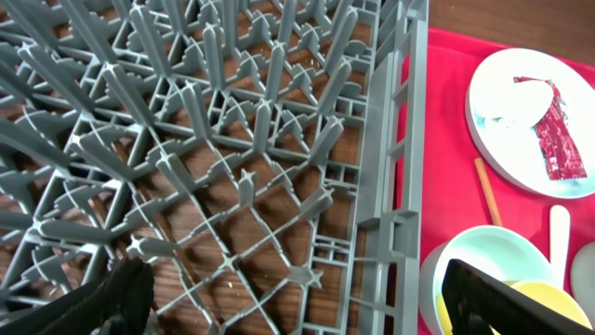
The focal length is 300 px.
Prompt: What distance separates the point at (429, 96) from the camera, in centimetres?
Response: 34.3 centimetres.

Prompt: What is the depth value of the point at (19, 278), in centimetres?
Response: 22.1 centimetres.

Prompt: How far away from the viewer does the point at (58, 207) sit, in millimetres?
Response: 230 millimetres.

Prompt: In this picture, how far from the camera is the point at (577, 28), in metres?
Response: 0.429 metres.

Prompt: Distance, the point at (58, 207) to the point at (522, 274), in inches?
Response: 15.4 inches.

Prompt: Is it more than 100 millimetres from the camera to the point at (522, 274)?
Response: Yes.

